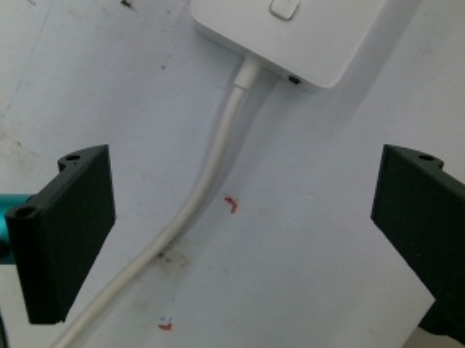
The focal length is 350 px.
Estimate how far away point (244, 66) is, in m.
0.190
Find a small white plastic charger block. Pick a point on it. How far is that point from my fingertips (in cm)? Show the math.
Where the fingertips would meet: at (243, 185), depth ~ 11.4 cm
Small white plastic charger block: at (289, 15), depth ~ 17.0 cm
Forward = object depth - fingertip depth = 17.0 - 11.4 = 5.6 cm
Right of the fingertips ~ 2.7 cm
Down from the fingertips ~ -7.9 cm
Distance = sqrt(forward**2 + right**2 + down**2) = sqrt(5.6**2 + 2.7**2 + (-7.9)**2) = 10.1 cm
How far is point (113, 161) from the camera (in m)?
0.217
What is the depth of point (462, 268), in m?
0.074
